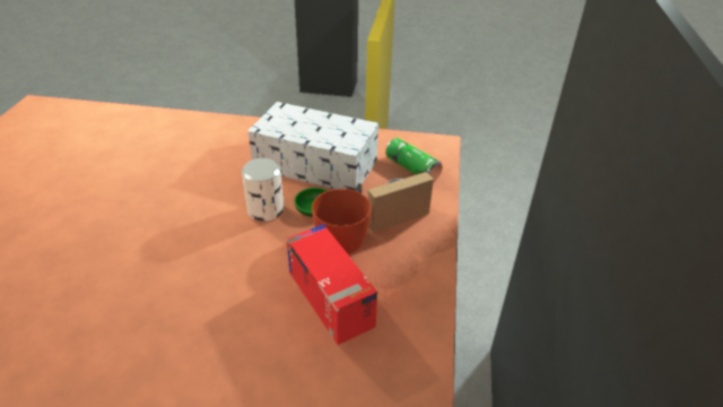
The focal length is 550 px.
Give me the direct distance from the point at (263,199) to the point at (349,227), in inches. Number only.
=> 7.7
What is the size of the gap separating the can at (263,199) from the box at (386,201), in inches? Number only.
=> 6.9
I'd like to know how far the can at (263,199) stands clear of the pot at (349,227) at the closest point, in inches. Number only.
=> 3.5
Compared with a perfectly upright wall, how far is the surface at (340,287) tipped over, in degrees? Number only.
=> 90
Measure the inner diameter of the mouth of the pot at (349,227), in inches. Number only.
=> 4.2
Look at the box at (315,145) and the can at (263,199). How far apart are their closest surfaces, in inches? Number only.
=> 3.3
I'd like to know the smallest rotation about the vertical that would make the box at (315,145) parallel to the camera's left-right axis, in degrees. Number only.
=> 21
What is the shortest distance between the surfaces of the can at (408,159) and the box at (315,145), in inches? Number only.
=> 0.7
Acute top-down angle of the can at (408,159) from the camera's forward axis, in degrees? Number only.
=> 44
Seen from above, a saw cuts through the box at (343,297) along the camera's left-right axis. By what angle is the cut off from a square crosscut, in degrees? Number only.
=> 32
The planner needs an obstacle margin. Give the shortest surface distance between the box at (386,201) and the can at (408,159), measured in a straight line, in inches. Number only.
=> 2.8
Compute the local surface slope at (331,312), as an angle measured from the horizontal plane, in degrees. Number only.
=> 89
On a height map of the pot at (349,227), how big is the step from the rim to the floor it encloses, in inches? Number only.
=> 3.2
